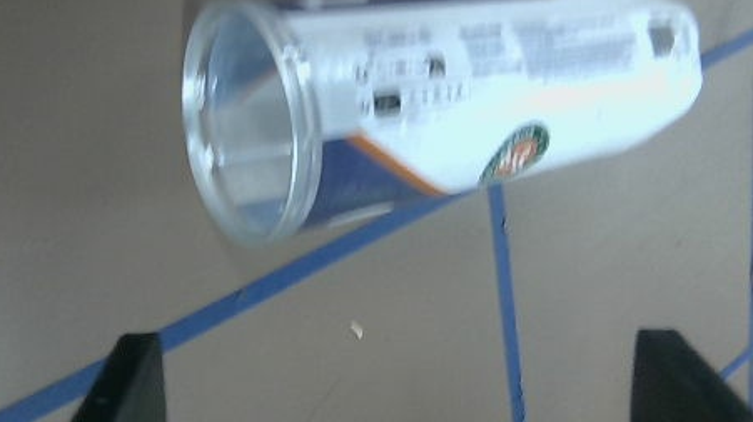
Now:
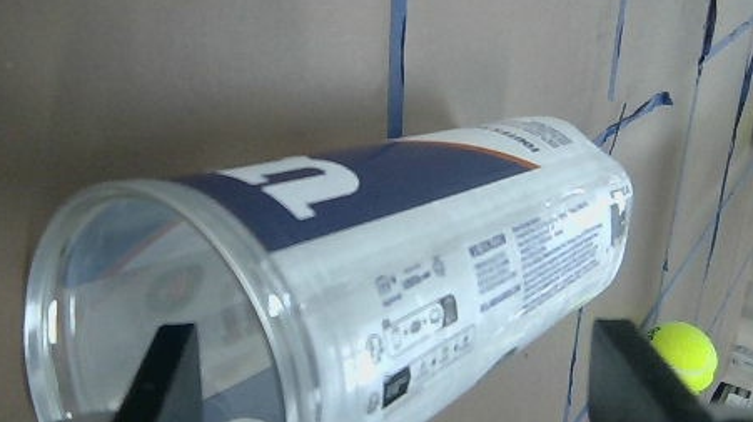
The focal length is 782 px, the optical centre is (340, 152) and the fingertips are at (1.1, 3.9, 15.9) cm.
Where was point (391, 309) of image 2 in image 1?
[376, 49]
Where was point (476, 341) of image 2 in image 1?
[471, 97]
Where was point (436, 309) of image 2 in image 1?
[423, 61]
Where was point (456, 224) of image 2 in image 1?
[450, 13]
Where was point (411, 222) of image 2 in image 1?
[406, 8]
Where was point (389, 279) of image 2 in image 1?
[376, 33]
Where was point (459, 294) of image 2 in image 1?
[448, 53]
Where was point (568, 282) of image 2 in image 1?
[593, 74]
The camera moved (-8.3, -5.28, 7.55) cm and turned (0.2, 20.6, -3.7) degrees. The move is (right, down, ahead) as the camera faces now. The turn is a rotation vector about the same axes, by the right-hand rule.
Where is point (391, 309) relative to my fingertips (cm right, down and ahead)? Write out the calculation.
Same point in image 1: (376, 49)
Lens distortion: small
With the camera's turn undone = (376, 49) rotated by (-0.2, -20.6, 3.7) degrees = (94, 40)
Disparity in x = 94 − 391 = -297 px
Pixels from centre = 94 − 340 = -246 px
Depth = (focal length × move right − pixels from centre × move ahead) ÷ disparity = (782 × (-8.3) − (-246) × 7.55) ÷ (-297) = (-6490.6 − (-1857.3)) ÷ (-297) = -4633.3 ÷ (-297) = 15.6 cm
Right of the camera = (x − centre x) × depth ÷ focal length = (391 − 340) × 15.6 ÷ 782 = 1.0 cm
Down from the camera = (y − centre y) × depth ÷ focal length = (309 − 152) × 15.6 ÷ 782 = 3.1 cm
Offset = (right, down, depth) − fingertips = (1.0, 3.1, 15.6) − (1.1, 3.9, 15.9) = (-0.1, -0.8, -0.3) cm
Between the fingers? yes
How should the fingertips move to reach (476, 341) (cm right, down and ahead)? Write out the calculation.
Same point in image 1: (471, 97)
Lens distortion: small
With the camera's turn undone = (471, 97) rotated by (-0.2, -20.6, 3.7) degrees = (190, 99)
Disparity in x = 190 − 476 = -286 px
Pixels from centre = 190 − 340 = -150 px
Depth = (focal length × move right − pixels from centre × move ahead) ÷ disparity = (782 × (-8.3) − (-150) × 7.55) ÷ (-286) = (-6490.6 − (-1132.5)) ÷ (-286) = -5358.1 ÷ (-286) = 18.7 cm
Right of the camera = (x − centre x) × depth ÷ focal length = (476 − 340) × 18.7 ÷ 782 = 3.3 cm
Down from the camera = (y − centre y) × depth ÷ focal length = (341 − 152) × 18.7 ÷ 782 = 4.5 cm
Offset = (right, down, depth) − fingertips = (3.3, 4.5, 18.7) − (1.1, 3.9, 15.9) = (2.2, 0.6, 2.8) cm
Between the fingers? no
